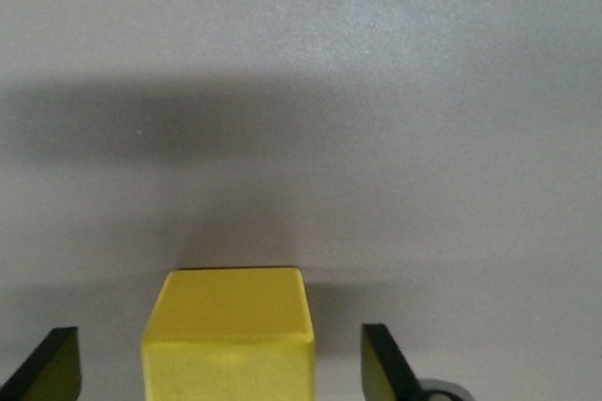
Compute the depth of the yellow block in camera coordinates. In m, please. roughly 0.139 meters
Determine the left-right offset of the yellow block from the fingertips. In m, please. 0.004 meters right
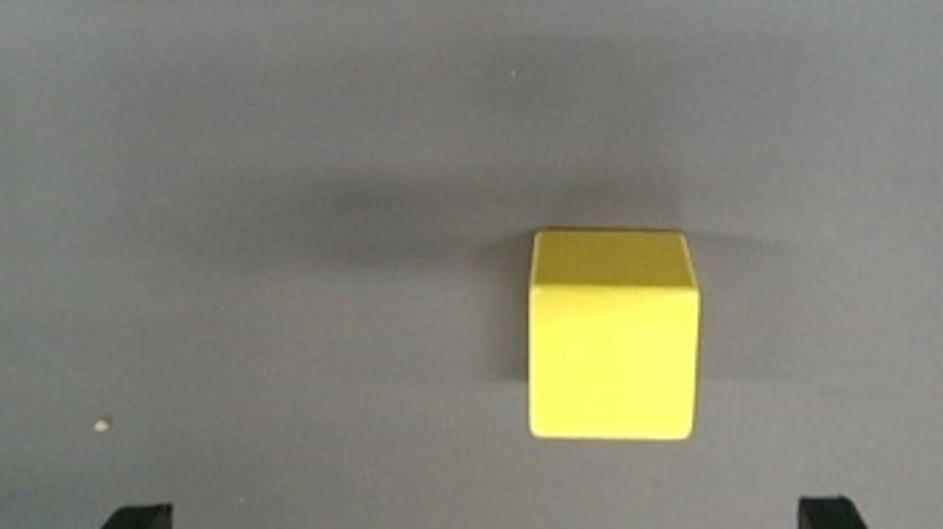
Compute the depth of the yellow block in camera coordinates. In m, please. roughly 0.308 meters
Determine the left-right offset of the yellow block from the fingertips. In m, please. 0.029 meters right
